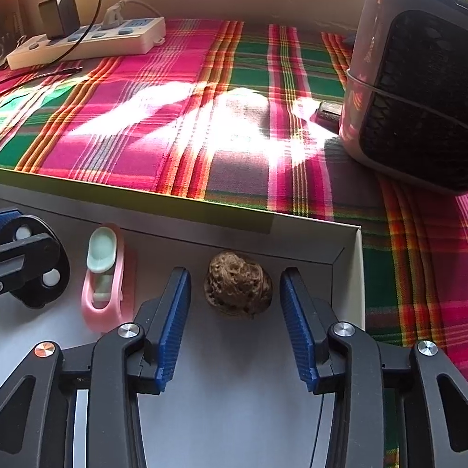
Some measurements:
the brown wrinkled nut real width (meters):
0.027
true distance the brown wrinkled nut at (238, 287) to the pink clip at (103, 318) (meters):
0.058
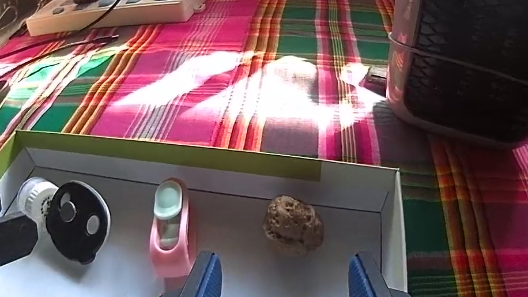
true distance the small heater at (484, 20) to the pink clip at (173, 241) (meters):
0.200
